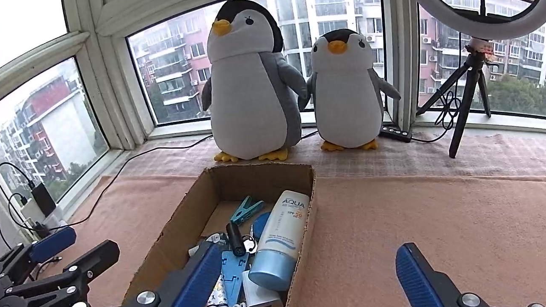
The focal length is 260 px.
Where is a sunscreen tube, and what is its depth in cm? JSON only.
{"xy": [272, 269], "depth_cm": 23.1}
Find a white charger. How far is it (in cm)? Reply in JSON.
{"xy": [263, 302], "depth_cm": 22.8}
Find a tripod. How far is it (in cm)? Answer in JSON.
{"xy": [474, 63], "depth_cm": 36.3}
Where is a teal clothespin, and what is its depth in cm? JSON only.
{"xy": [244, 212], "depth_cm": 35.2}
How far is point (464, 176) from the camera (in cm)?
37.8
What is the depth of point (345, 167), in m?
0.441
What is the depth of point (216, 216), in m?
0.371
